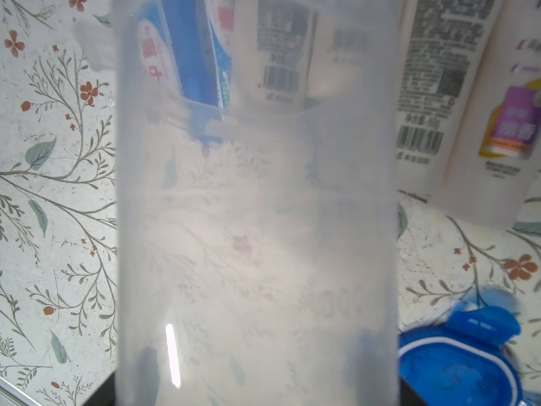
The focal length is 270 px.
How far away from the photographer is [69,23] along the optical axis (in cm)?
16.6

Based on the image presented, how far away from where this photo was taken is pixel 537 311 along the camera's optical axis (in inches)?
6.52

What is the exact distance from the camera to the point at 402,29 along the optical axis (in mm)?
129

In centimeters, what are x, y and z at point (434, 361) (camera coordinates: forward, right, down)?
(17.9, 10.6, 9.7)

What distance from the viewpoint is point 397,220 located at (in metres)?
0.163

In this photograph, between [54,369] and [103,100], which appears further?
[54,369]

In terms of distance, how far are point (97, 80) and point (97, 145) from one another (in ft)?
0.126

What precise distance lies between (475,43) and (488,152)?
45mm

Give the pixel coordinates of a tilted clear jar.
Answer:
(258, 223)

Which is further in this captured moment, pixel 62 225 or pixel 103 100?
pixel 62 225

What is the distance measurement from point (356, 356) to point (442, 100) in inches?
4.51

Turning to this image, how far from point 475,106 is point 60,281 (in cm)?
28.8

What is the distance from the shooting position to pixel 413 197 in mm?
161

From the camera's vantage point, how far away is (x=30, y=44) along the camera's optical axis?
171mm

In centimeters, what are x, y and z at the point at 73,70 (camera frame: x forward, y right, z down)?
(17.1, -12.7, -8.0)

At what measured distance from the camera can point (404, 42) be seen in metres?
0.129

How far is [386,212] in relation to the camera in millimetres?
156
